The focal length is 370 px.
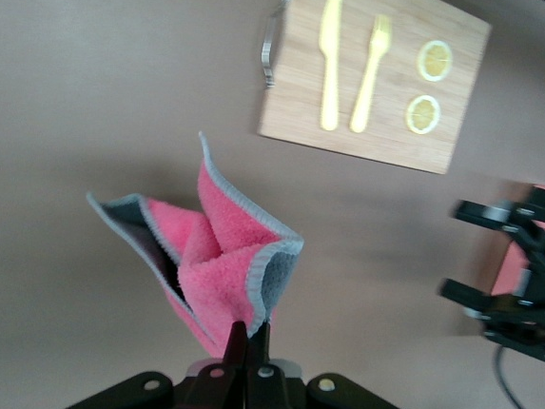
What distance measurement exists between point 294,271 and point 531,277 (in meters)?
0.32

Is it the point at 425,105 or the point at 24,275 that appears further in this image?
the point at 425,105

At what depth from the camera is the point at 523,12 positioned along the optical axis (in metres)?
0.61

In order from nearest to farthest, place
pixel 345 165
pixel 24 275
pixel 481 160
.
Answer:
1. pixel 24 275
2. pixel 345 165
3. pixel 481 160

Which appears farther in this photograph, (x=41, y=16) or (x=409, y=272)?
(x=409, y=272)

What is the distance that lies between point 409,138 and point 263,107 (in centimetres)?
25.3

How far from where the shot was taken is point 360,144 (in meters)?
0.56

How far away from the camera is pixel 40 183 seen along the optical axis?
0.42m

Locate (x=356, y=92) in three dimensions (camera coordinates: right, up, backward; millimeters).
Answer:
(121, 161, -531)

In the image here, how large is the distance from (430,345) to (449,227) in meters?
0.26

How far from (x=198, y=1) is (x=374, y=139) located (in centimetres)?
31.2

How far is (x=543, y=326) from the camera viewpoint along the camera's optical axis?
0.36 meters

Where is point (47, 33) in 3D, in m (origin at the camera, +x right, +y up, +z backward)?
(-0.238, 0.180, -0.386)

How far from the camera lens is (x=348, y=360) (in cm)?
68.9

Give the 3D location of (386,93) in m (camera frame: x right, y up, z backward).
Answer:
(0.171, 0.166, -0.552)

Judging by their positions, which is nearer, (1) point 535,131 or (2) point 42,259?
(2) point 42,259

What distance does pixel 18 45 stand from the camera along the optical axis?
0.38 meters

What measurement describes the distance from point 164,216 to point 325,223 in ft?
1.11

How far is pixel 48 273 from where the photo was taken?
0.45 metres

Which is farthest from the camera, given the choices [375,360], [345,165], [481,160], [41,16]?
[375,360]

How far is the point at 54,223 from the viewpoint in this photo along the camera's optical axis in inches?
17.34

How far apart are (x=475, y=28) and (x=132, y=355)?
72.4 centimetres

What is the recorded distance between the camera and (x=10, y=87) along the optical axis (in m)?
0.39
